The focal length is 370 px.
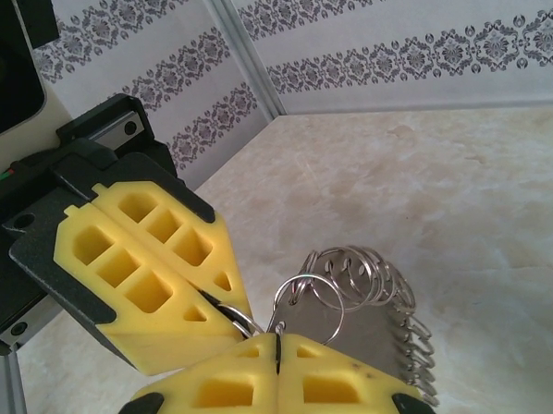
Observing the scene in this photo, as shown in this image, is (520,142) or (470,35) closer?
(520,142)

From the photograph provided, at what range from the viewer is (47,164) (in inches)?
4.87

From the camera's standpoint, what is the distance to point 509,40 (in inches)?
18.87

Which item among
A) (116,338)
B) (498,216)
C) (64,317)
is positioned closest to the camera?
(116,338)

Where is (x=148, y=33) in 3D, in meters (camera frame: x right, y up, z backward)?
(-0.250, 0.338, -0.715)

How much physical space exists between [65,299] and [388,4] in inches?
24.15

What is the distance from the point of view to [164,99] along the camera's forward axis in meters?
0.756

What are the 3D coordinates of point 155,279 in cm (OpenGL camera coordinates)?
(-3.6, -2.2, -10.9)

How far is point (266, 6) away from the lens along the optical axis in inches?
28.51

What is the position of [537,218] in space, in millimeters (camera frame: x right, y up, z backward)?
(253, -11, -347)

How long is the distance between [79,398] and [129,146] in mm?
439

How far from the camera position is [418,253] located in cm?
38.3

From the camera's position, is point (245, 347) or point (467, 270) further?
point (467, 270)

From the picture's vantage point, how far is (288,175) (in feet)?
2.097

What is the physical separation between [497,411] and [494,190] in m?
0.238

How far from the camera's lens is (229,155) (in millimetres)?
876

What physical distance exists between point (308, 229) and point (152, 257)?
0.398m

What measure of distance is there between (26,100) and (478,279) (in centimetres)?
35.5

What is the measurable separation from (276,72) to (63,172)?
2.557 ft

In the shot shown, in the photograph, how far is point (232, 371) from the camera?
0.230 feet

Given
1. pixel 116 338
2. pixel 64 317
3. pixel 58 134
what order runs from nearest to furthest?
pixel 116 338 → pixel 58 134 → pixel 64 317

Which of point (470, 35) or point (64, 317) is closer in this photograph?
point (470, 35)

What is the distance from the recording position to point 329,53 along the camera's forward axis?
2.294 ft
